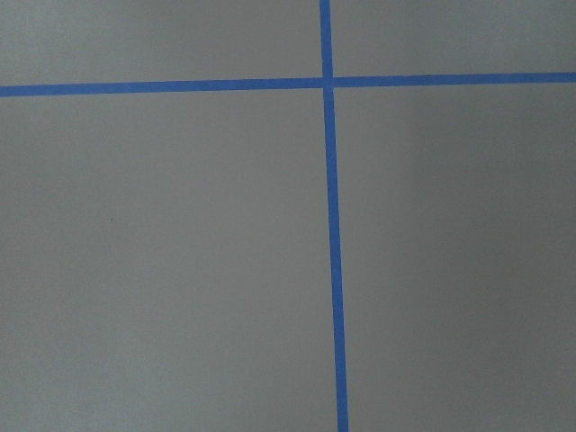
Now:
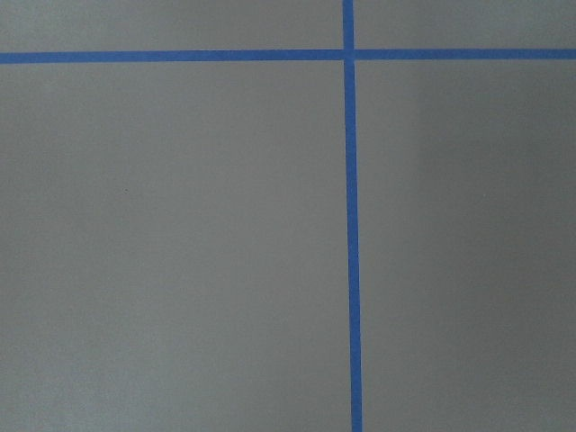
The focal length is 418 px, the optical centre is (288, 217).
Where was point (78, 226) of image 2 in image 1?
[64, 255]
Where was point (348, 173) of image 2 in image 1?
[330, 197]
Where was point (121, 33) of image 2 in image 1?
[105, 66]
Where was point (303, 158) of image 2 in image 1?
[286, 184]
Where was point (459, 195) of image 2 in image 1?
[438, 217]
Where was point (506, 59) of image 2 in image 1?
[480, 84]
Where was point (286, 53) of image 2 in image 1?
[267, 82]
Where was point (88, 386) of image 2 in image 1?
[76, 415]
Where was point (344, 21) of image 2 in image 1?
[322, 50]
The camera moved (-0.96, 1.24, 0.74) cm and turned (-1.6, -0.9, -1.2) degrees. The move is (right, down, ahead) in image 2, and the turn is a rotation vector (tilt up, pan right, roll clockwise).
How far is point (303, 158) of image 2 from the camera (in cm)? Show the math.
In image 1: (286, 184)
Lens distortion: small
Without the rotation = (286, 184) rotated by (1.6, 0.9, 1.2) degrees = (293, 172)
Parallax in y = 172 − 158 = 14 px
Pixels from centre = 172 − 217 = -45 px
Depth = (focal length × move down − pixels from centre × move ahead) ÷ parallax = (418 × 1.24 − (-45) × 0.74) ÷ 14 = (518.32 − (-33.3)) ÷ 14 = 551.62 ÷ 14 = 39.4 cm
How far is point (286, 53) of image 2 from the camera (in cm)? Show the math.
In image 1: (267, 82)
Lens distortion: small
Without the rotation = (267, 82) rotated by (1.6, 0.9, 1.2) degrees = (276, 69)
Parallax in y = 69 − 53 = 16 px
Pixels from centre = 69 − 217 = -148 px
Depth = (focal length × move down − pixels from centre × move ahead) ÷ parallax = (418 × 1.24 − (-148) × 0.74) ÷ 16 = (518.32 − (-109.52)) ÷ 16 = 627.84 ÷ 16 = 39.2 cm
